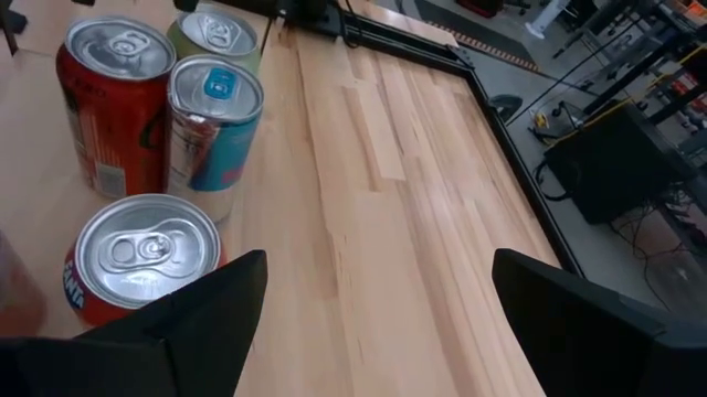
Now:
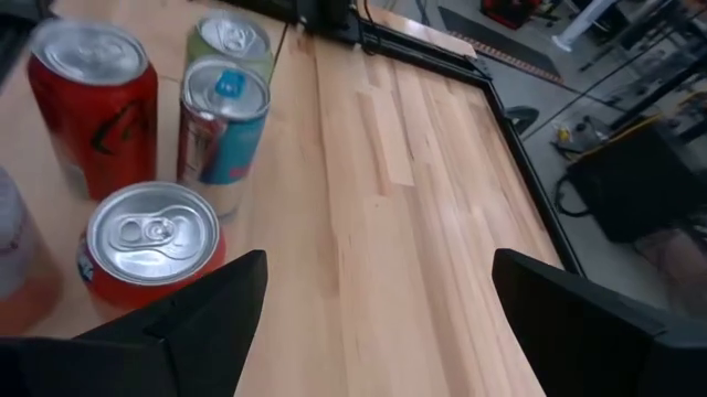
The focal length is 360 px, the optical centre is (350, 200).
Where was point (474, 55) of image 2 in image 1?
[455, 44]
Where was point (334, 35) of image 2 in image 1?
[315, 28]
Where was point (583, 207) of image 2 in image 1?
[563, 192]
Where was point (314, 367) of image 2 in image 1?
[318, 373]
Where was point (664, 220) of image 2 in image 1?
[638, 199]
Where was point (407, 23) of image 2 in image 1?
[386, 14]
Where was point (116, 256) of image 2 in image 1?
[108, 279]
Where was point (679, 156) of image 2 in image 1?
[651, 137]
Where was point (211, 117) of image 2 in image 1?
[202, 120]
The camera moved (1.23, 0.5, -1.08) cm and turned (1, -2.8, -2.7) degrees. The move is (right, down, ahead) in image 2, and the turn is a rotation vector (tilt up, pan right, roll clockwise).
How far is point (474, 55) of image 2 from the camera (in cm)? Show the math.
Match in image 1: (455, 44)
Lens distortion: small
Without the rotation = (455, 44) rotated by (-1, 2.8, 2.7) degrees = (481, 55)
Parallax in x = 481 - 474 = 7 px, too small to triangulate
Estimated depth ≈ 82.9 cm
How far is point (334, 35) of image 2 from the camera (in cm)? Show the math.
Match in image 1: (315, 28)
Lens distortion: small
Without the rotation = (315, 28) rotated by (-1, 2.8, 2.7) degrees = (341, 35)
Parallax in x = 341 - 334 = 7 px, too small to triangulate
Estimated depth ≈ 61.9 cm
